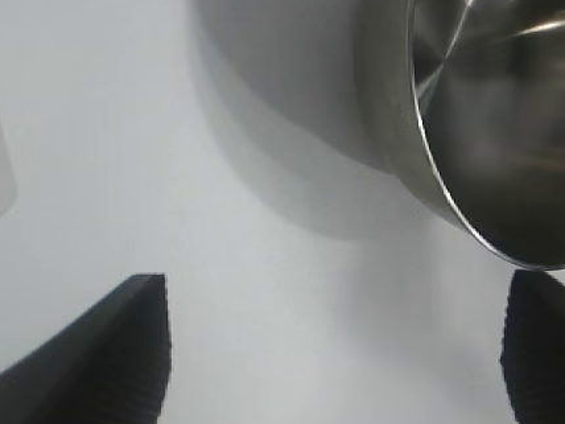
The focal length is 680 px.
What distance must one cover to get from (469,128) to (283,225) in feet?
0.370

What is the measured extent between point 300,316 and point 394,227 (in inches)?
2.90

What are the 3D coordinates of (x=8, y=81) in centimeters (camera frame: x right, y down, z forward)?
(-10.6, -5.1, 27.5)

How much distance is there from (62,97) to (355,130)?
0.146m

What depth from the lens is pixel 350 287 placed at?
0.384 m

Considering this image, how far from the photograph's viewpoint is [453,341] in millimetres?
439

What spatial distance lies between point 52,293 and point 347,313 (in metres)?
0.159

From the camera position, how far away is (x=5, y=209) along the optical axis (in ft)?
0.950

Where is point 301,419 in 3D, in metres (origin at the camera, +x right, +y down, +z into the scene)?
(0.012, 0.117, 0.398)

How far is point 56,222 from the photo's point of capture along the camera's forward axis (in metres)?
0.300

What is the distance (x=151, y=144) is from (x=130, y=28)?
5.1 centimetres

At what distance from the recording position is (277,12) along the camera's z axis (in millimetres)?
322

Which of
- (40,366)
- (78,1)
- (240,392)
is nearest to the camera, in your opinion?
(40,366)

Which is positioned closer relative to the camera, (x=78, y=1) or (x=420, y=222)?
(x=78, y=1)

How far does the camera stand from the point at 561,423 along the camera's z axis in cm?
9.8

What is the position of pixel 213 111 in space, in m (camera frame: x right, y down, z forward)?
(-0.032, -0.046, 0.317)

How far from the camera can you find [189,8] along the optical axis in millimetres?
299

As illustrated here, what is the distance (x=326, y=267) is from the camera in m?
0.372

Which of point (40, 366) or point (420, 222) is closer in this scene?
point (40, 366)

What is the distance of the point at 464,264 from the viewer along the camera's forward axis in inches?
16.79

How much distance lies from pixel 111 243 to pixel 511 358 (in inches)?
8.94

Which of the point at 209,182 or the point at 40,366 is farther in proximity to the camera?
the point at 209,182

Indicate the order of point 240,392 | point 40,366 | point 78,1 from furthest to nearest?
point 240,392 → point 78,1 → point 40,366
